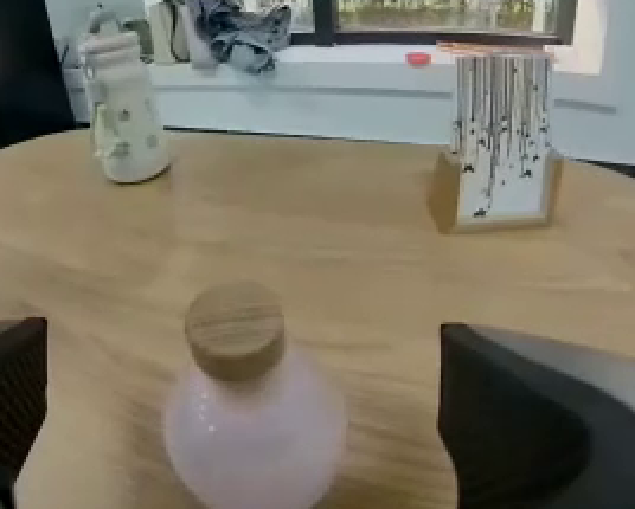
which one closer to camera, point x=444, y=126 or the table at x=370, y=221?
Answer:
The table at x=370, y=221
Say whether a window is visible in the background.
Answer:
Yes, part of a window is visible at the top of the photo.
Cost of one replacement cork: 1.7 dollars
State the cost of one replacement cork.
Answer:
One replacement cork costs 1.7 dollars.
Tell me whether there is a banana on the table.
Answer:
No, there is no banana on the table.
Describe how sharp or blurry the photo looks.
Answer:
The photo looks rather soft and blurry, with little fine detail.
